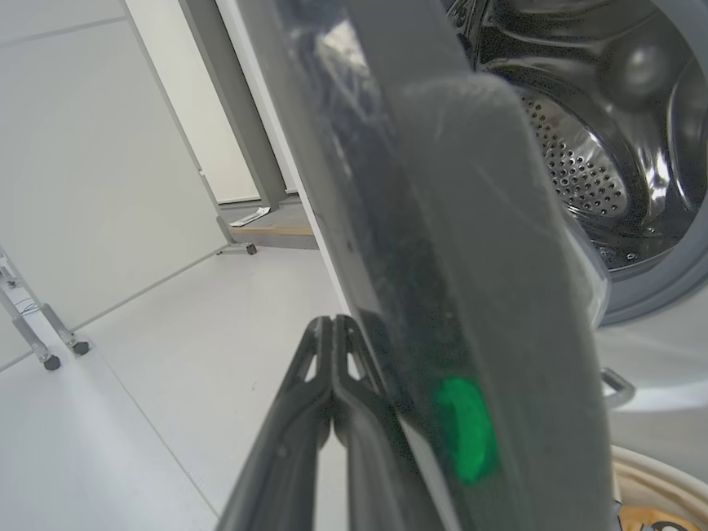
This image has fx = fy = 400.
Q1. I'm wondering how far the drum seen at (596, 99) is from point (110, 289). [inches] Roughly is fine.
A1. roughly 85 inches

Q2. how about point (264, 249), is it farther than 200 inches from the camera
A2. nope

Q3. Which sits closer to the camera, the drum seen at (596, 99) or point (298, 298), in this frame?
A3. the drum seen at (596, 99)

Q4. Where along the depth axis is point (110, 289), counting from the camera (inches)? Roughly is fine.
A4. roughly 79 inches

